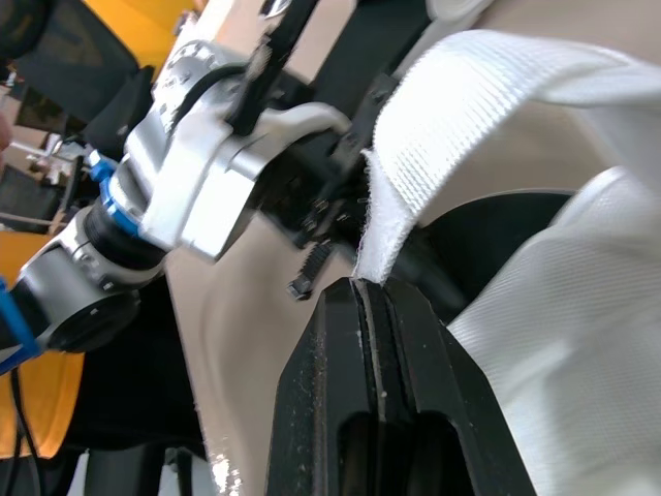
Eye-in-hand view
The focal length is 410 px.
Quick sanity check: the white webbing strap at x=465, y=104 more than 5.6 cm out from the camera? Yes.
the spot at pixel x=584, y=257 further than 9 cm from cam Yes.
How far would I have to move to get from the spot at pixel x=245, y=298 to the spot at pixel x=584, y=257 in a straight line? 25.5 cm.
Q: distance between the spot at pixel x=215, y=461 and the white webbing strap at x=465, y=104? 30.2 cm.
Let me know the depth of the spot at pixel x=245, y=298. 32.9 cm.
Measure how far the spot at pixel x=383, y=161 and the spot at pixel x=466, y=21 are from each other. 20.6 cm.
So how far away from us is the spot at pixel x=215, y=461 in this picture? 28.9 cm.
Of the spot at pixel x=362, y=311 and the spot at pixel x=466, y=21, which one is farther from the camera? The spot at pixel x=466, y=21.
